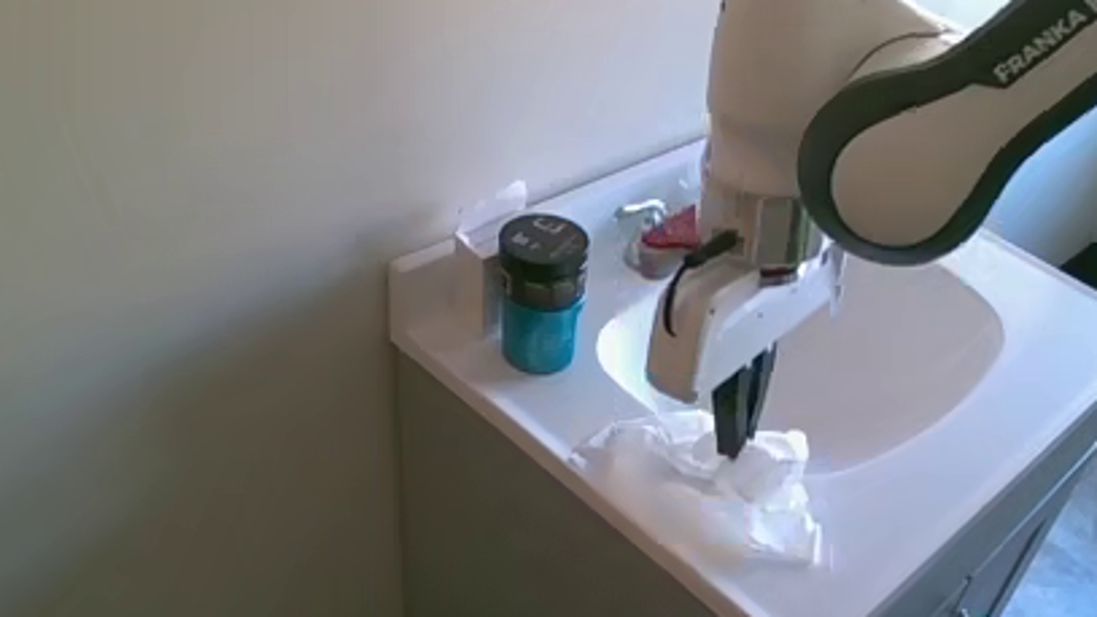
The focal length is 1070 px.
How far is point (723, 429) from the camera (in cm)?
77.8
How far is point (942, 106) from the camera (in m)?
0.505
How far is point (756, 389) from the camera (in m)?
0.760
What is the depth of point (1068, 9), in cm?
47.7
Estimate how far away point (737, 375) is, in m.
0.733
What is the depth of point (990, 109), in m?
0.502
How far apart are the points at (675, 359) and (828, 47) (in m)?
0.200
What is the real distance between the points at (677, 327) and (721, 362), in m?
0.048
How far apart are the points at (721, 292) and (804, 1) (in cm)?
16.9
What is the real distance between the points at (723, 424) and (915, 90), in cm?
32.0
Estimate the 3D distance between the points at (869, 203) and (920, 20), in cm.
13.6
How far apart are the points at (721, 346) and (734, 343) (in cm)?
1.7
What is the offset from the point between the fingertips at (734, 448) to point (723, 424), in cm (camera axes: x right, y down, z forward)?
-0.9, -1.8, -2.2
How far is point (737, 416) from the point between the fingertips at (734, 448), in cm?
4.4
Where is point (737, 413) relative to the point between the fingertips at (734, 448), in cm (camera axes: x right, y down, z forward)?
-0.1, -2.6, -3.9
